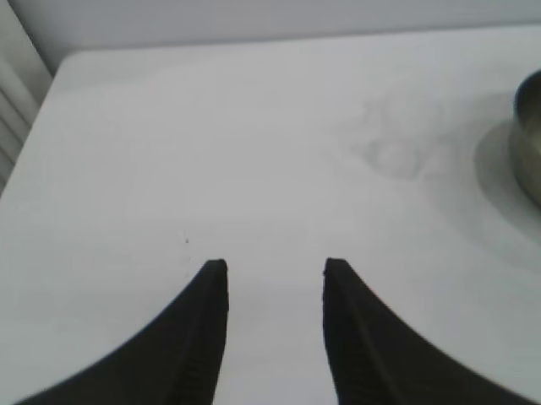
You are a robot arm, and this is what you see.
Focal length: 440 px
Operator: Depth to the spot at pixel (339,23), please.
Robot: Around 65.2 centimetres.
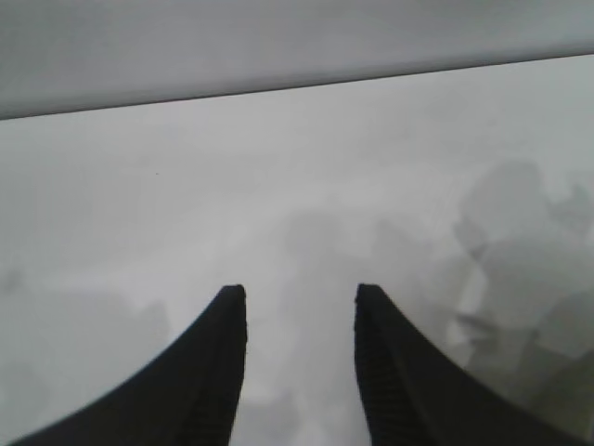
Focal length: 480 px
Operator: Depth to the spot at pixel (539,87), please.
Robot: Around 41.2 centimetres.
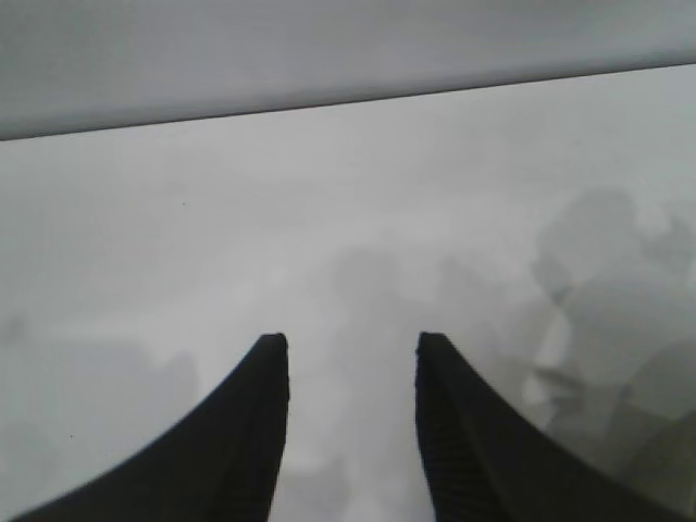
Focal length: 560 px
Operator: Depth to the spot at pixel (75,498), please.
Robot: Around 6.4 centimetres.
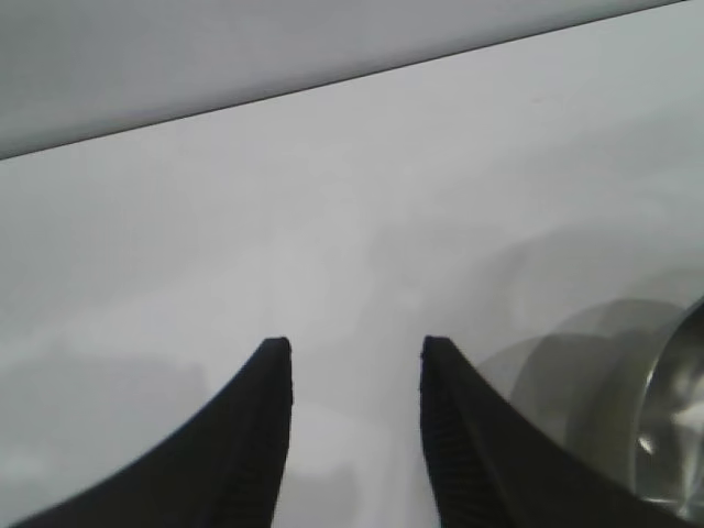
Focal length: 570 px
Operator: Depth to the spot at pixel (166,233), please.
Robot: Around 29.1 centimetres.
